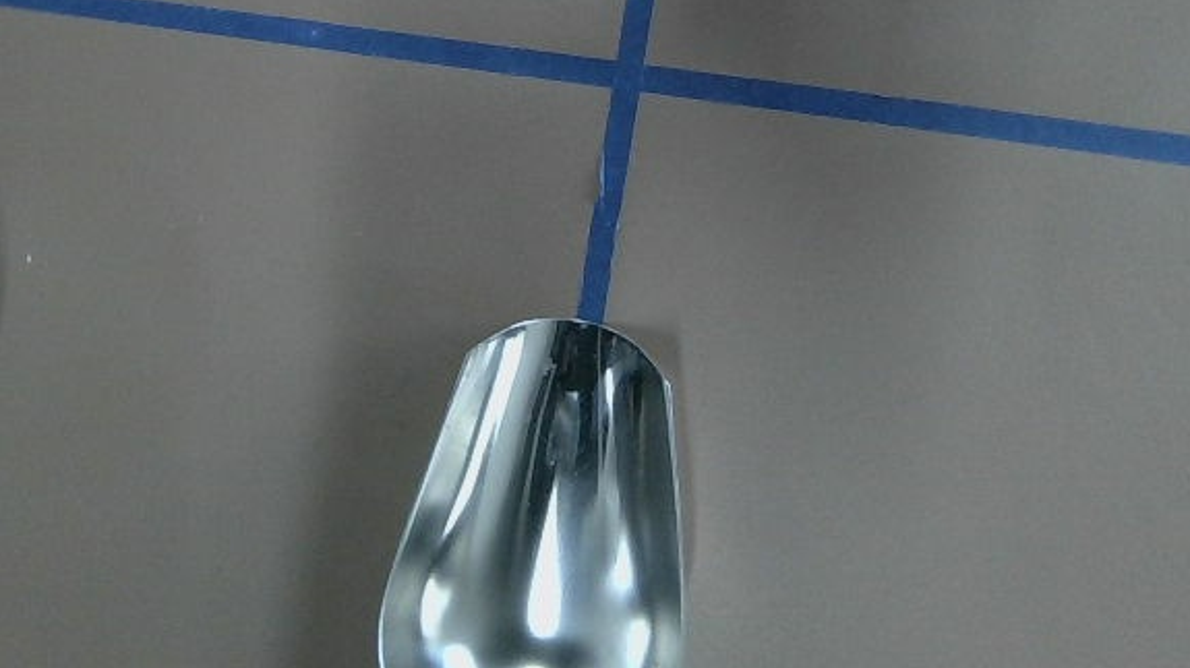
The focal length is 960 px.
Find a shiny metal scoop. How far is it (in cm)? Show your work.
Position in the image: (534, 575)
Opposite edges: (412, 510), (677, 510)
Size in the image = 677 - 412 = 265 px
Actual size ≈ 9.1 cm
Depth = focal length × actual size / size in the image = 960 × 9.1 / 265 = 33.0 cm
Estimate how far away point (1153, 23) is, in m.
0.322
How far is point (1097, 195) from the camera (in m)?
0.324
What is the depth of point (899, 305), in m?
0.332
